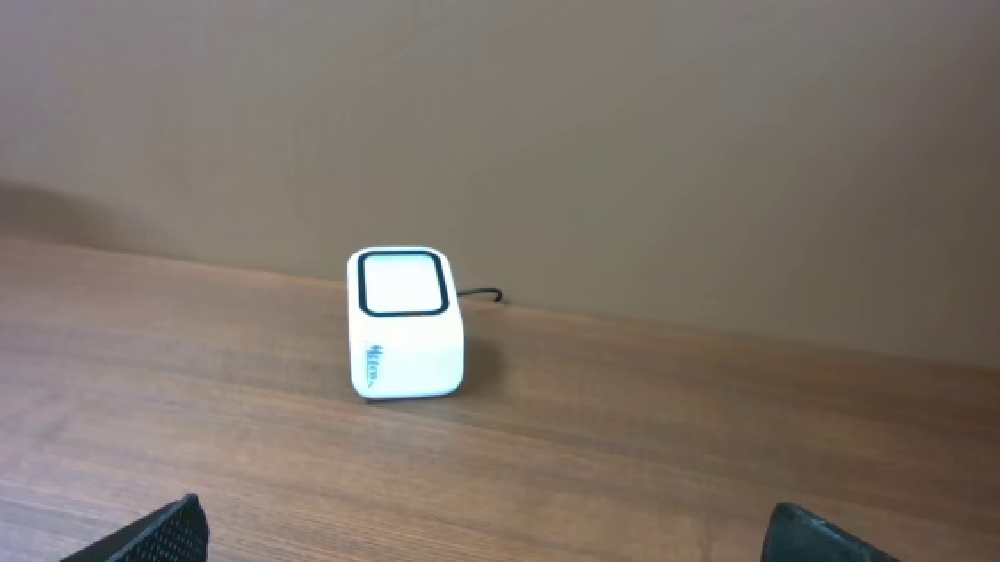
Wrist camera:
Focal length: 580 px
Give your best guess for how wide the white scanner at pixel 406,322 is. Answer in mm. About 87 mm.
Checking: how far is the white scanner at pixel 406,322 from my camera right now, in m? About 0.448 m.
